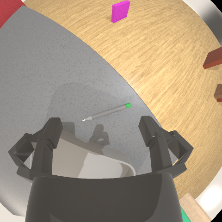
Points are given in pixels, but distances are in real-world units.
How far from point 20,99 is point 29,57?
0.114 meters

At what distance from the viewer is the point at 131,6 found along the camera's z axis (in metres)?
0.968

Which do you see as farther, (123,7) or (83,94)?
(123,7)

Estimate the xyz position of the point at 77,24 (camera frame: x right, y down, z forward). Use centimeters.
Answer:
(-43.3, -124.2, 94.6)

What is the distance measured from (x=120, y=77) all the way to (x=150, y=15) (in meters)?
1.896

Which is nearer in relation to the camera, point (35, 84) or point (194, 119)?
point (35, 84)

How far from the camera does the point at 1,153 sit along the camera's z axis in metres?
0.167

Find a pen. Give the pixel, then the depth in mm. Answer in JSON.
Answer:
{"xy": [108, 112], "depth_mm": 175}

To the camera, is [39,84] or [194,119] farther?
[194,119]

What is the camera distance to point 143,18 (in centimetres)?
100.2

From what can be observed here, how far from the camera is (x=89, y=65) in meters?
0.176

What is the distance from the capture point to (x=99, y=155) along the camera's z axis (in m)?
0.147

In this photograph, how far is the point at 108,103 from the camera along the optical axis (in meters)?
0.183

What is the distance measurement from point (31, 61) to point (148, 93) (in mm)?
1117

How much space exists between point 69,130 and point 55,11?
2138mm

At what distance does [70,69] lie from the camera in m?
0.173

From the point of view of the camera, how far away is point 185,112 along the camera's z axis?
1137 millimetres

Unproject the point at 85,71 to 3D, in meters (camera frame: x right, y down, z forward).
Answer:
(-0.049, -0.078, 0.176)
